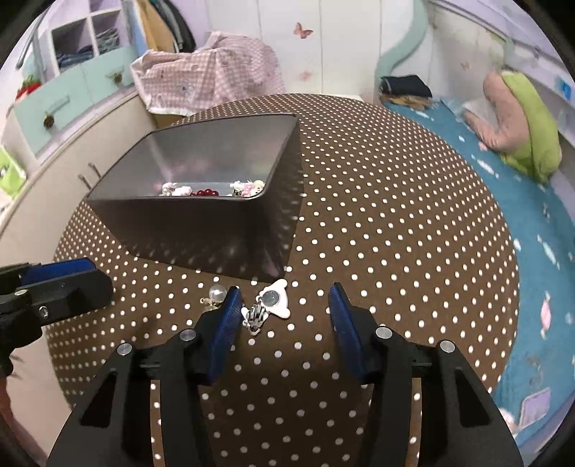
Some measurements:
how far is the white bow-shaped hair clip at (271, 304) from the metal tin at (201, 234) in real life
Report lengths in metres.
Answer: 0.054 meters
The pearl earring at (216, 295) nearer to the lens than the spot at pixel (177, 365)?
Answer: no
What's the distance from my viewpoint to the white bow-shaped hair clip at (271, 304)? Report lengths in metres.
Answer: 0.122 meters
